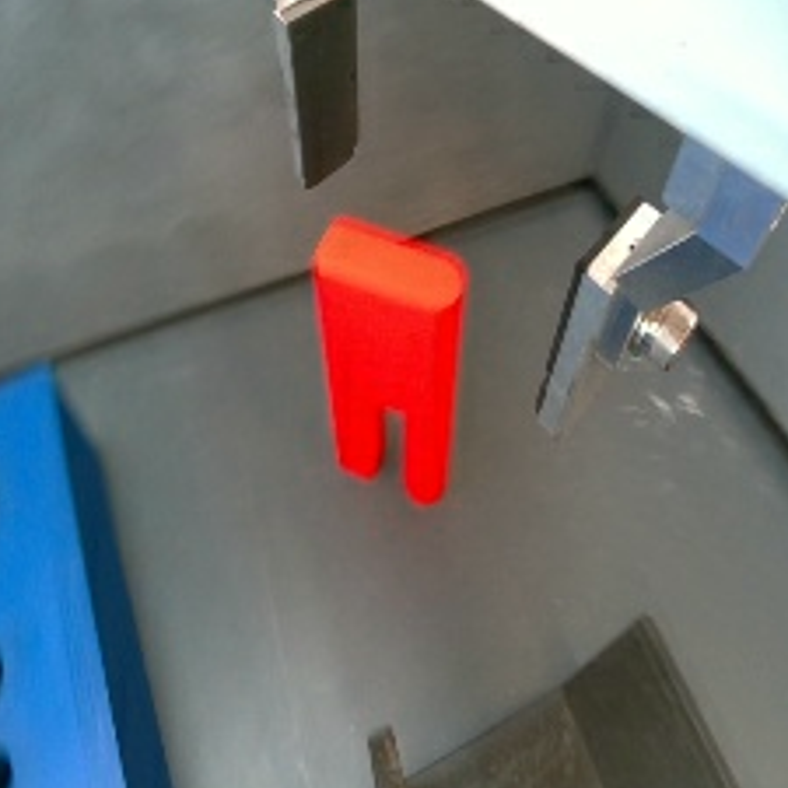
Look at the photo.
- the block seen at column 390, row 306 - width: 5 cm
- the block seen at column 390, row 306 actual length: 10 cm
